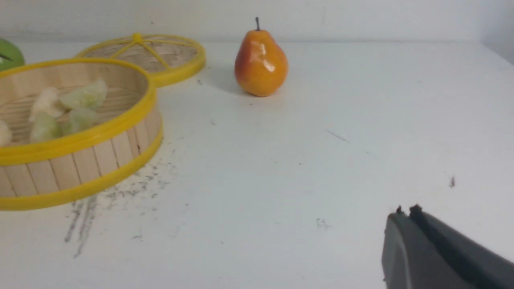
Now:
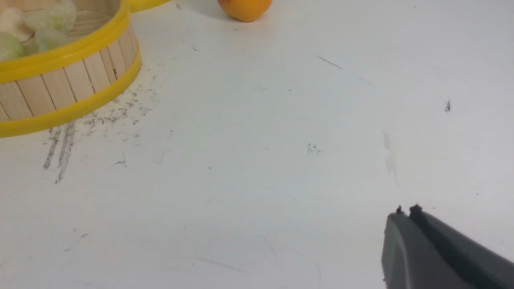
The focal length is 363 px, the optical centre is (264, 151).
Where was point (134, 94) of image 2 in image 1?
[154, 168]
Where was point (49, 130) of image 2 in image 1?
[72, 203]
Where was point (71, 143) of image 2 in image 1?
[92, 217]
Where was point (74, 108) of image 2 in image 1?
[98, 182]
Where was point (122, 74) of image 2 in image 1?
[145, 149]
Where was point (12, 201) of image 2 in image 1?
[34, 274]
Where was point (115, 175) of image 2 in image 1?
[131, 249]
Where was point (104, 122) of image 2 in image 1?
[125, 195]
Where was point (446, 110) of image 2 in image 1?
[451, 185]
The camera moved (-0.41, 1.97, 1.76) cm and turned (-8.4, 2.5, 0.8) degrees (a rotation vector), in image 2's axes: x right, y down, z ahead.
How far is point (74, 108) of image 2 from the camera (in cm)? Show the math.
Match in image 1: (98, 182)
Lens distortion: small
With the camera's turn undone = (98, 182) rotated by (8.4, -2.5, -0.8) degrees = (79, 131)
Disparity in y = 131 - 108 = 23 px
Pixels from centre = 131 - 151 = -20 px
Depth = (focal length * move down - pixels from centre * move ahead) / disparity = (363 * 1.97 - (-20) * 1.76) / 23 = (715.11 - (-35.2)) / 23 = 750.31 / 23 = 32.6 cm
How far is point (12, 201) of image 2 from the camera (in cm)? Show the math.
Match in image 1: (34, 274)
Lens distortion: small
With the camera's turn undone = (34, 274) rotated by (8.4, -2.5, -0.8) degrees = (22, 223)
Disparity in y = 223 - 201 = 22 px
Pixels from centre = 223 - 151 = 72 px
Depth = (focal length * move down - pixels from centre * move ahead) / disparity = (363 * 1.97 - 72 * 1.76) / 22 = (715.11 - 126.72) / 22 = 588.39 / 22 = 26.7 cm
